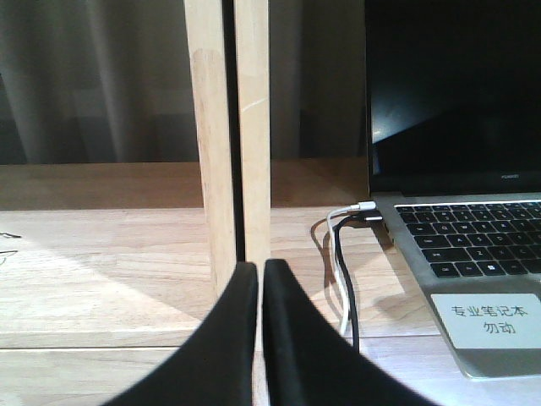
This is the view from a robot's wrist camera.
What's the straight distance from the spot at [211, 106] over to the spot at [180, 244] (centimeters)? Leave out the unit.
20.5

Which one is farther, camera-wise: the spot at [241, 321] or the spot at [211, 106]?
spot at [211, 106]

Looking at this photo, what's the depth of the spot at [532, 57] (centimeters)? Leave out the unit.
45.2

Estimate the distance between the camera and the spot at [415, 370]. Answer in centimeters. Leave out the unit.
34.0

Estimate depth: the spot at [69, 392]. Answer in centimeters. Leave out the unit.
34.9

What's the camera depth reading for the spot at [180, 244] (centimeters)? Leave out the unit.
40.3

